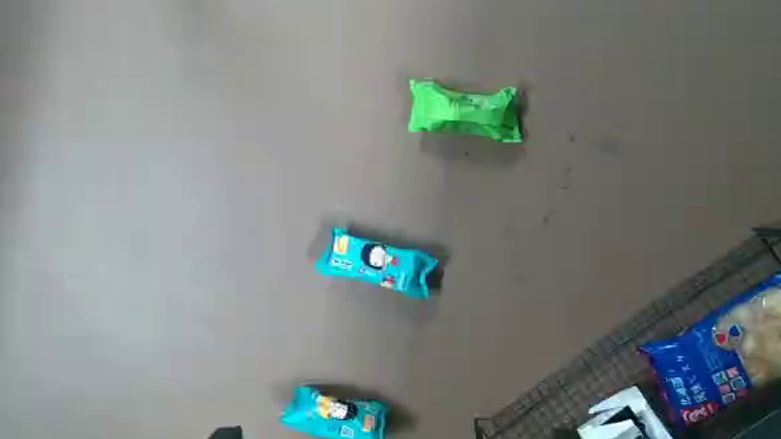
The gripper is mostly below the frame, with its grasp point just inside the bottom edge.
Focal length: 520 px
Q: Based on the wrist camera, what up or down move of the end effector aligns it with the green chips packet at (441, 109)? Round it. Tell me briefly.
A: 16 centimetres up.
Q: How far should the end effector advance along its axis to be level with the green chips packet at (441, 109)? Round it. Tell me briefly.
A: 41 centimetres.
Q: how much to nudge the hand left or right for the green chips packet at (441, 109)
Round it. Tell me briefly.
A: Maybe 2 centimetres right.
